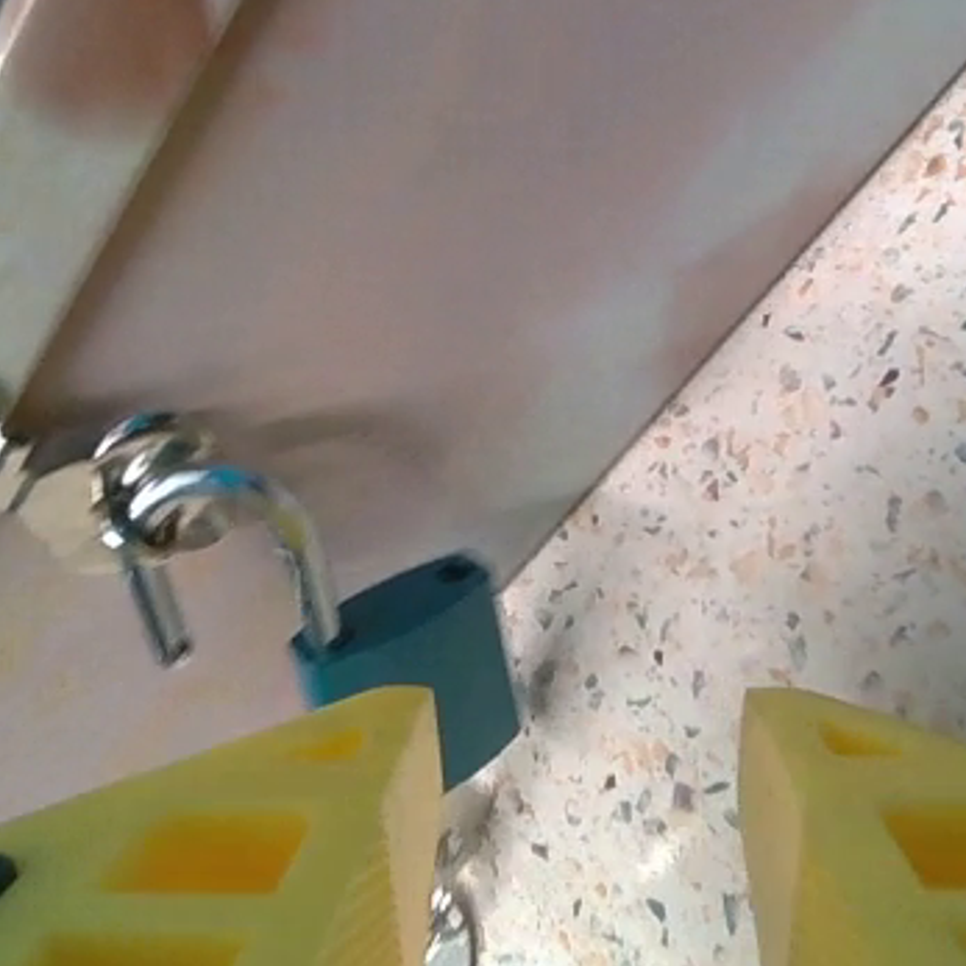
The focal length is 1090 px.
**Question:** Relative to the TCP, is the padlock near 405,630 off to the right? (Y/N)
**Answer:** N

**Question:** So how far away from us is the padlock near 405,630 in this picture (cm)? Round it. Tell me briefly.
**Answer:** Close to 12 cm.

